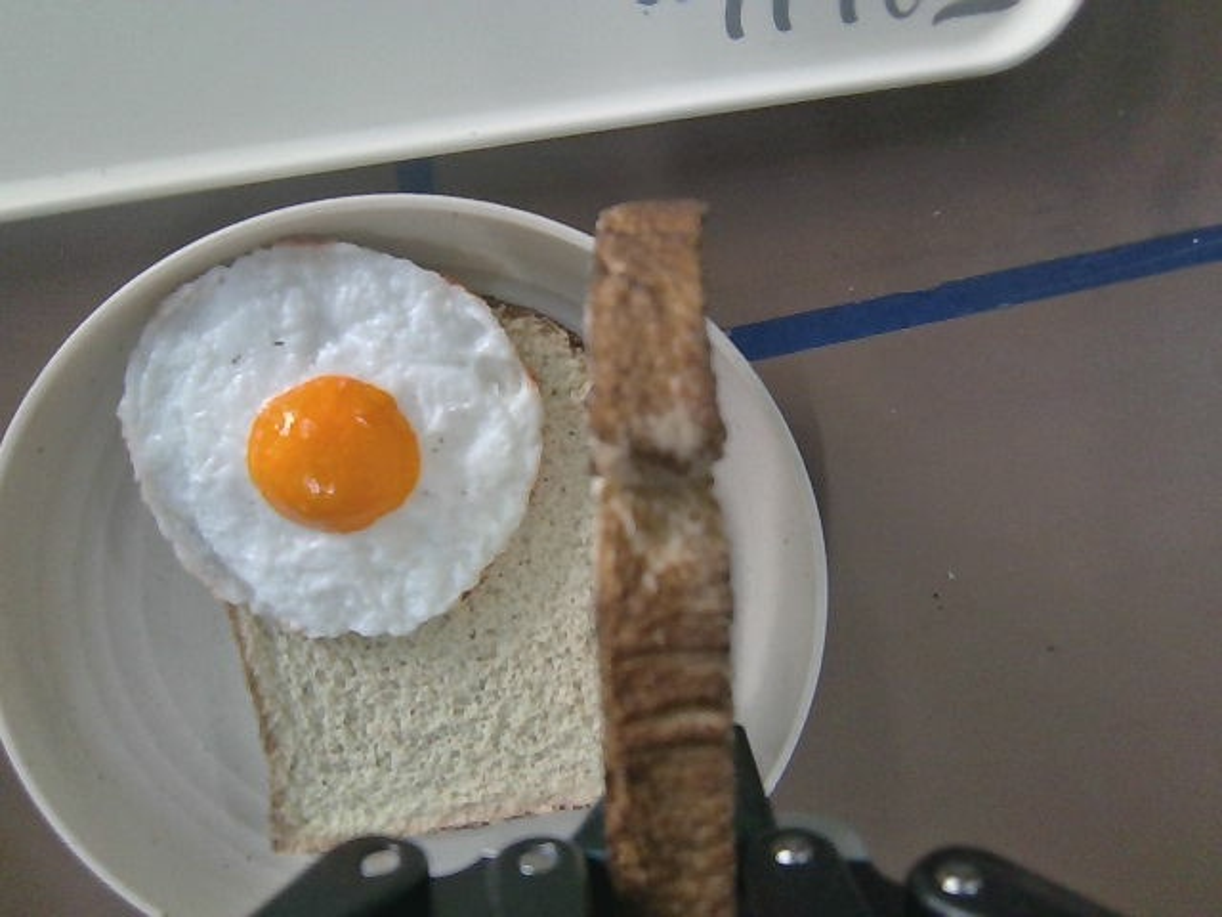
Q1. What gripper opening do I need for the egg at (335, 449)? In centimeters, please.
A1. 9cm

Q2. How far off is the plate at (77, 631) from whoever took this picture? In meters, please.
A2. 0.21m

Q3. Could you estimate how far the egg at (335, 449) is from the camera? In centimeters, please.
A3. 19cm

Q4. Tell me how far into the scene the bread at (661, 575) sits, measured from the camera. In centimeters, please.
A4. 9cm

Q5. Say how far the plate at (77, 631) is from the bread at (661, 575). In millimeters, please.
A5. 178mm

